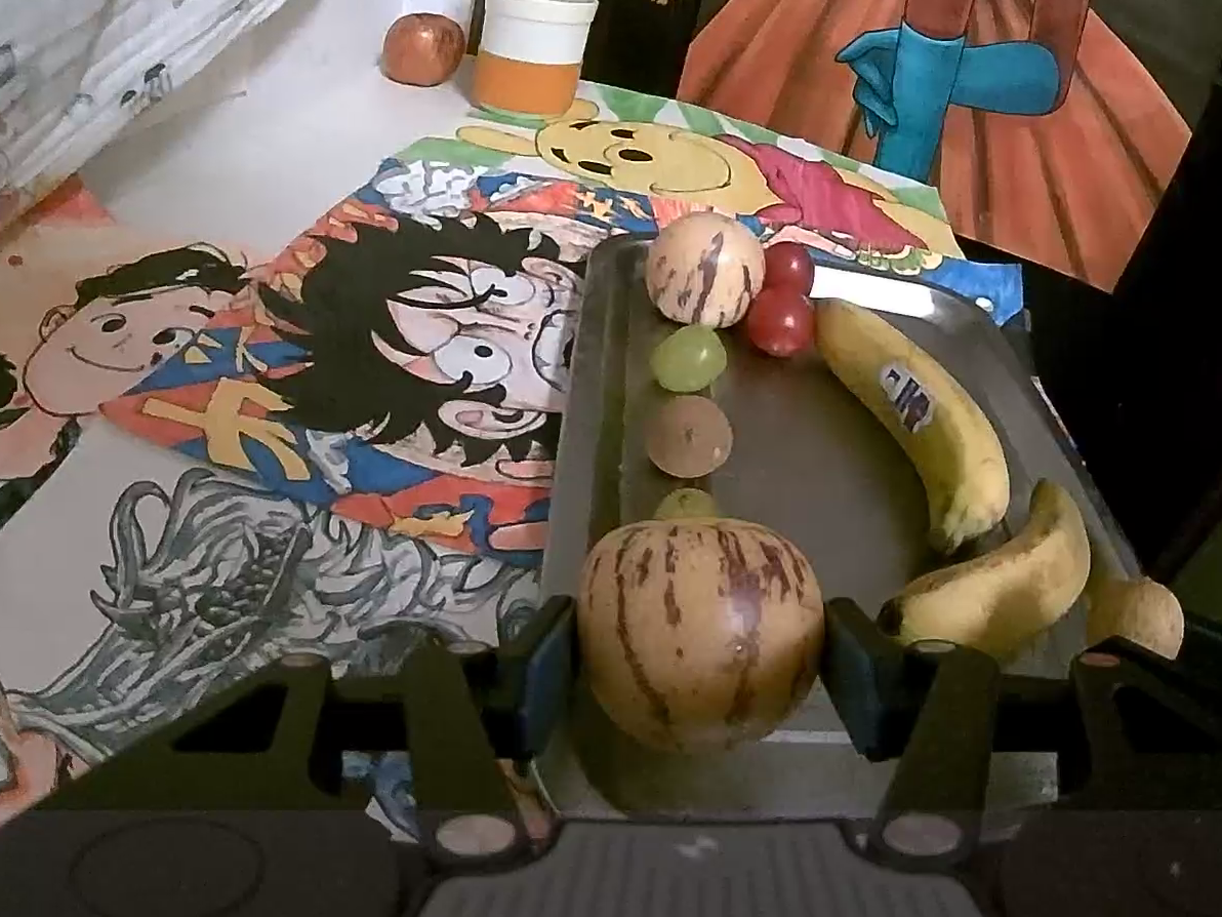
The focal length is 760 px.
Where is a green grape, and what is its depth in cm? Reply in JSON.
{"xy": [689, 356], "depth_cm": 27.4}
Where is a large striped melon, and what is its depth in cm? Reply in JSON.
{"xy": [700, 631], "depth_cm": 12.3}
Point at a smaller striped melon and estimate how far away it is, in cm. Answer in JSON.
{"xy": [705, 278], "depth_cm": 30.0}
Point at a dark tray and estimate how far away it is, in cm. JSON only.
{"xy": [795, 459], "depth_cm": 26.7}
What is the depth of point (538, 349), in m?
0.282
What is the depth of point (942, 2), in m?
0.680
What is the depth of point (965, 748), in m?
0.074
